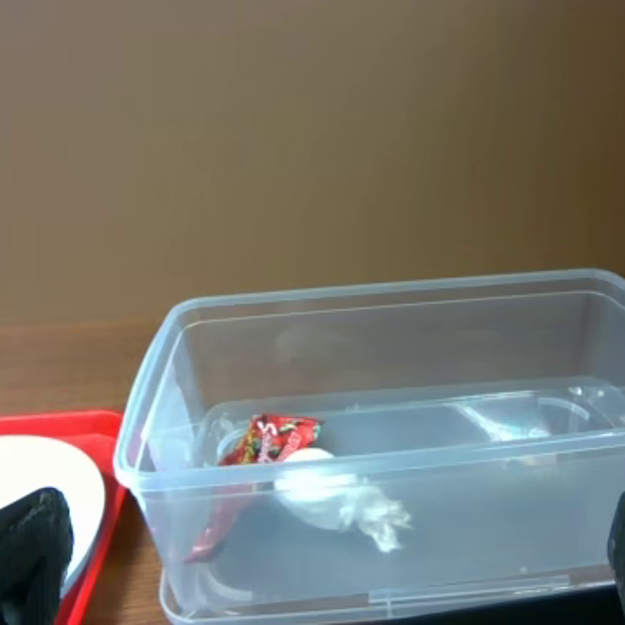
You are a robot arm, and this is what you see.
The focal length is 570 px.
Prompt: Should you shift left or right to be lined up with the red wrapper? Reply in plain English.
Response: My answer: left.

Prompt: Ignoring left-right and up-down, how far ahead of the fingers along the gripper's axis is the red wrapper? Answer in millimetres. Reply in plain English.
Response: I'd say 249 mm.

